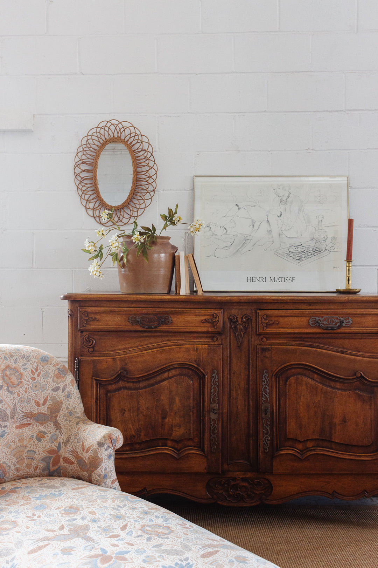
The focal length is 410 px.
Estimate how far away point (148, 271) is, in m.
1.755
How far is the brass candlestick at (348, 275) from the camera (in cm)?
183.9
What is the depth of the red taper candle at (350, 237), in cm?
180.3
